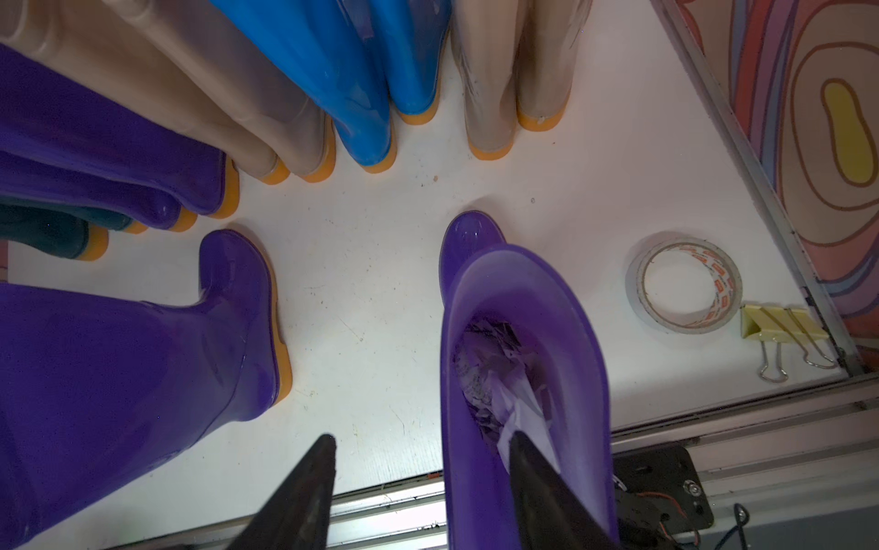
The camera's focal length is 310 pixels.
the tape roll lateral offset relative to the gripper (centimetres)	27.8 to the right
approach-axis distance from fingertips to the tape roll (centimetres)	23.1
